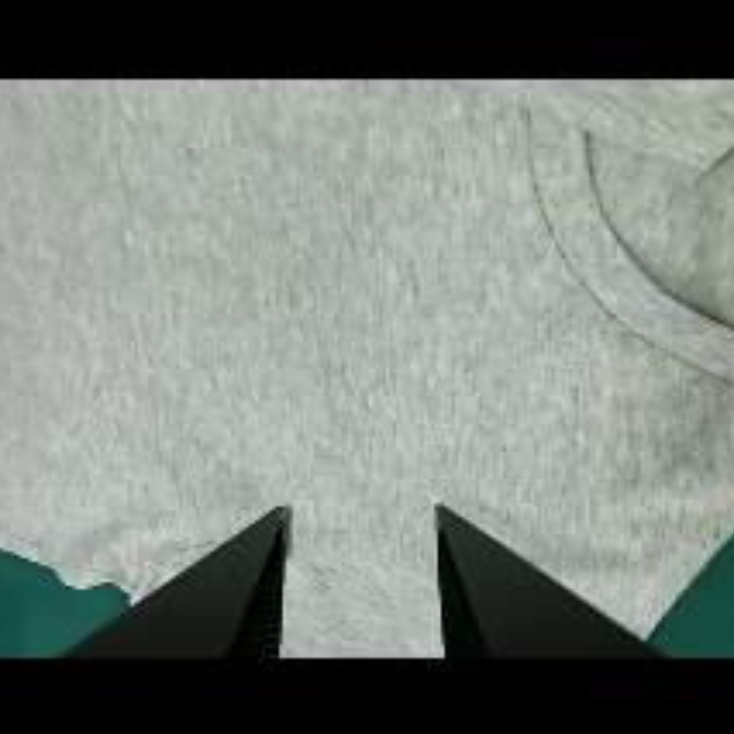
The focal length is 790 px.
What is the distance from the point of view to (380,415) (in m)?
0.286

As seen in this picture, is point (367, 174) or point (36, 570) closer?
point (367, 174)

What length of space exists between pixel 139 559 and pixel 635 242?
0.238 meters

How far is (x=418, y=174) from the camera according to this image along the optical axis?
0.256 meters

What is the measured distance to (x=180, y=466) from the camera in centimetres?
32.2

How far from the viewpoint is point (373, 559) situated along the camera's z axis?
0.304 metres

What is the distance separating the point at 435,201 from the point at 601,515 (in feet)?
0.391

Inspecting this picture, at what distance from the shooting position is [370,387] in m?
0.284

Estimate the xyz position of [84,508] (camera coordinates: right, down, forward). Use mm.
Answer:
(-127, 63, 345)

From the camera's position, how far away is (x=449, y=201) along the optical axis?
25.5cm

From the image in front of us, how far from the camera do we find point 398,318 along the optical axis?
10.73 inches

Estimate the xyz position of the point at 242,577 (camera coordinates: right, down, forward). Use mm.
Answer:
(-20, 35, 128)

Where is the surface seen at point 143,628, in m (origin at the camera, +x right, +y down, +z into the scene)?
(-0.032, 0.037, 0.108)

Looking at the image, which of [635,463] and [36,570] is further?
[36,570]

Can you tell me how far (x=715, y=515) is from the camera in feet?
0.856

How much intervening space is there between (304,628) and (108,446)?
0.113 meters

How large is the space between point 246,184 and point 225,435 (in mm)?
98

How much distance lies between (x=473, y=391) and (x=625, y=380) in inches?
1.90

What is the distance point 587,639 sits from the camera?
107 mm

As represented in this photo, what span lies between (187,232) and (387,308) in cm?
7.8
